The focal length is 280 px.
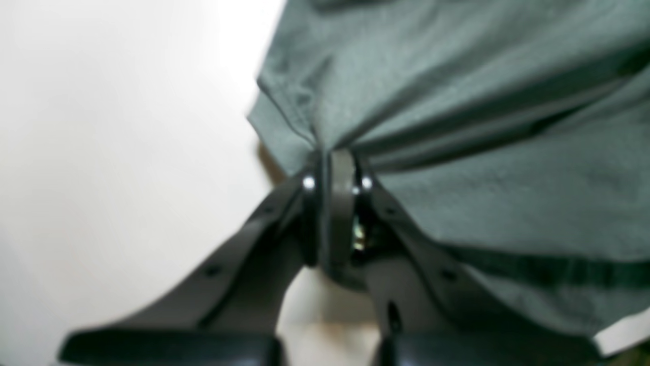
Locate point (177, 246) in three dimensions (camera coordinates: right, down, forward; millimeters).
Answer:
(-98, 39, 177)

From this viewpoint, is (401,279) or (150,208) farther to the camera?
(150,208)

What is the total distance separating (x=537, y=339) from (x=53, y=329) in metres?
0.26

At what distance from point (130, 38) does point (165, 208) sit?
4.47 inches

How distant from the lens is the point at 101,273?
0.18 m

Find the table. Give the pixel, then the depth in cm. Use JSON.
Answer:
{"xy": [102, 127], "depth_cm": 17.7}

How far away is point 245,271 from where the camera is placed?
0.06 meters

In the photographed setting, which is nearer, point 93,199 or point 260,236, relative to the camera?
point 260,236

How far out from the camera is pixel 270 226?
79 millimetres

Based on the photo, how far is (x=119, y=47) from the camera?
0.18 meters

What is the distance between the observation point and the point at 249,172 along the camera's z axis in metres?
0.18

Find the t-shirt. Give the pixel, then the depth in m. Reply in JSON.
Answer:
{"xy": [482, 102], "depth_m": 0.141}

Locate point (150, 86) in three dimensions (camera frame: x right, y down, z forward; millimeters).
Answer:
(-117, -65, 178)

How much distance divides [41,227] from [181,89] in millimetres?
129

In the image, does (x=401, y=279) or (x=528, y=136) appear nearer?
(x=401, y=279)

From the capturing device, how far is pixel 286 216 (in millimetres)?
87

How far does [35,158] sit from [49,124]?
0.02 metres

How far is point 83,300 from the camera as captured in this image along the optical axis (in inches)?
6.98

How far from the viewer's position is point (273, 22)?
179mm
